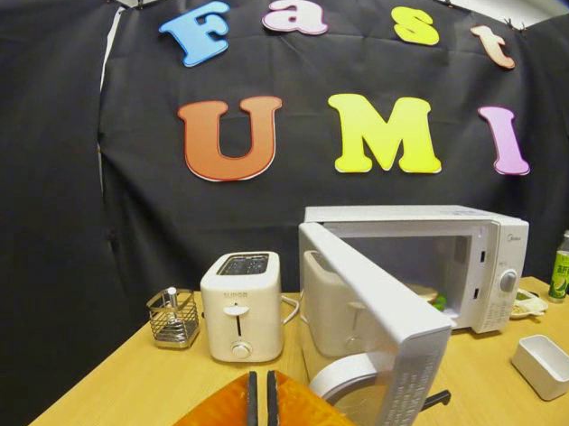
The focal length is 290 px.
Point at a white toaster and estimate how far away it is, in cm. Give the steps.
Pixel: (243, 277)
Edges: (204, 309), (279, 305)
Size in the image = √((279 - 204)² + (309 - 305)²) = 75 px
Real size ≈ 11.0 cm
Depth = focal length · real size / size in the image = 290 · 11.0 / 75 = 42.5 cm
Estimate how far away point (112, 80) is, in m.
0.663
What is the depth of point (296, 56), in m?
0.684
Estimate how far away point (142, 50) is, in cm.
65.0
